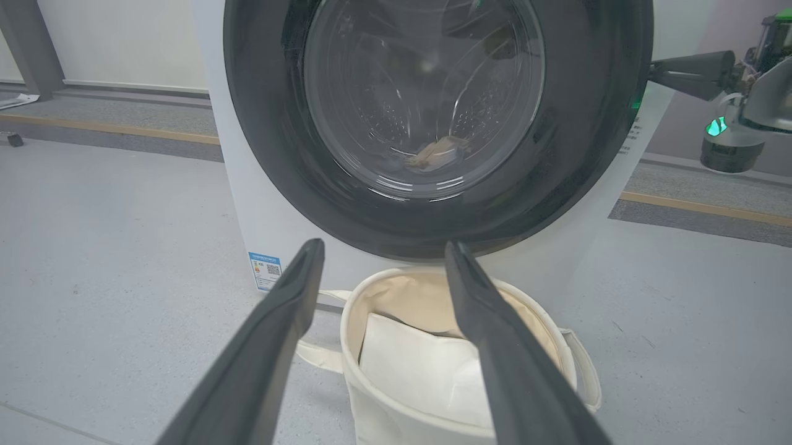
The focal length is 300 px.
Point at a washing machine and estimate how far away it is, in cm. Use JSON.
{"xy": [507, 131], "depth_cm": 38.0}
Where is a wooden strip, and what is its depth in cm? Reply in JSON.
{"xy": [661, 201], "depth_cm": 102.6}
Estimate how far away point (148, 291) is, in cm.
69.5
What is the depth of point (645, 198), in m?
1.025
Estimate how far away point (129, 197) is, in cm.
102.0
